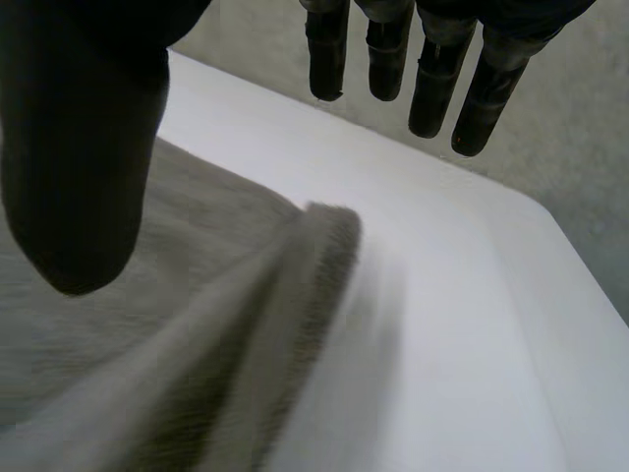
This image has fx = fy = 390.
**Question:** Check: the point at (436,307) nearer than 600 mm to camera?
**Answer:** yes

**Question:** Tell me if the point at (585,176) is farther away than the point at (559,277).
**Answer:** yes

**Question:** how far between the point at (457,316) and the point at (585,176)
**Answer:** 459 mm

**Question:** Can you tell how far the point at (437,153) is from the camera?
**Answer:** 632 mm

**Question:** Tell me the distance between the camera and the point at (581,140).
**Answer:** 573 mm

